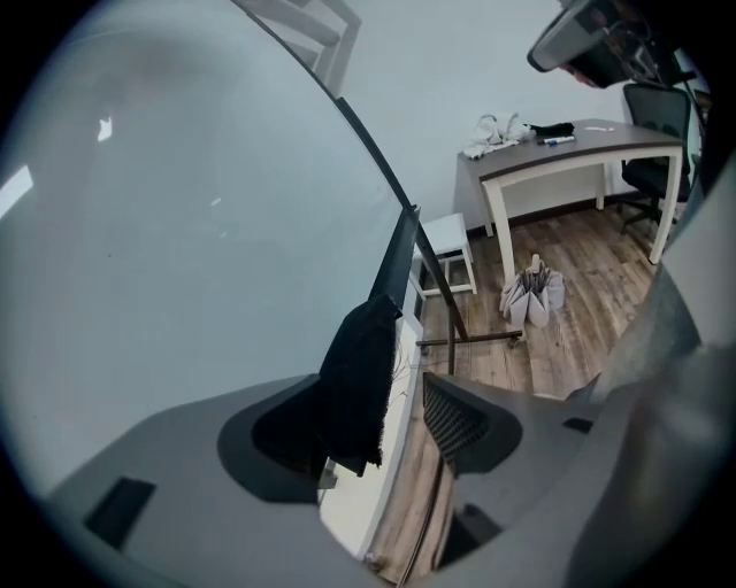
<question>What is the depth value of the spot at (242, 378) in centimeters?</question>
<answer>About 9.1 cm.</answer>
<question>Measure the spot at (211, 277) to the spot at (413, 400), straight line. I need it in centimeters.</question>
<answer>About 101.3 cm.</answer>
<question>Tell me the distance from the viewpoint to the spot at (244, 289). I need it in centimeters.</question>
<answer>About 10.5 cm.</answer>
